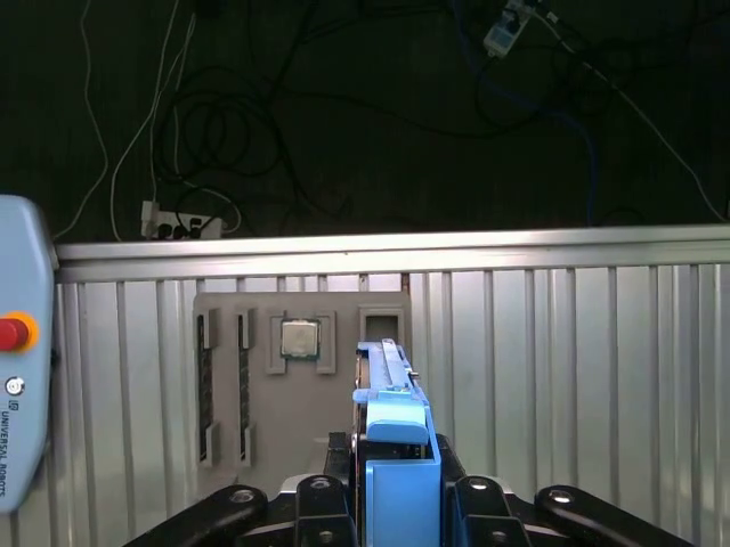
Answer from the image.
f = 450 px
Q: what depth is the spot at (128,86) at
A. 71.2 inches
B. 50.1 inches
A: B
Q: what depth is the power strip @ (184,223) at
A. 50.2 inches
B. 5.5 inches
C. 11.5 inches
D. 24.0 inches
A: A
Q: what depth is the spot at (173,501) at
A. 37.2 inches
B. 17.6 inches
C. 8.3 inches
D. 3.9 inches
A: B
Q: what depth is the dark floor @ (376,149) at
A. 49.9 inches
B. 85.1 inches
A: A
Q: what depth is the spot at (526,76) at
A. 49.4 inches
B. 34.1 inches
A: A
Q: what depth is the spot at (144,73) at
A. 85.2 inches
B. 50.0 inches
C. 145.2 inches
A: B
